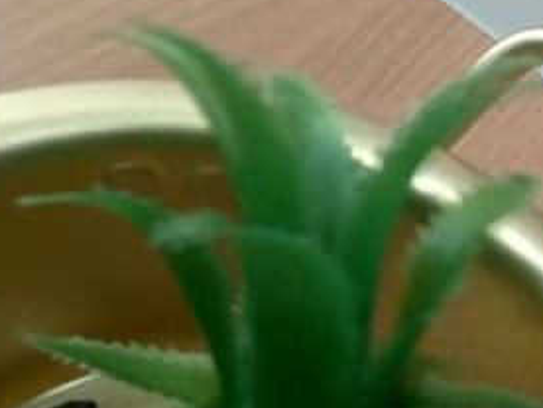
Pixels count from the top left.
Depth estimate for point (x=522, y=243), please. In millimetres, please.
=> ~121 mm
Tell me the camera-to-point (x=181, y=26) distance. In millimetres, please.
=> ~251 mm
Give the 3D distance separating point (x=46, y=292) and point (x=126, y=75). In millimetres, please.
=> ~99 mm
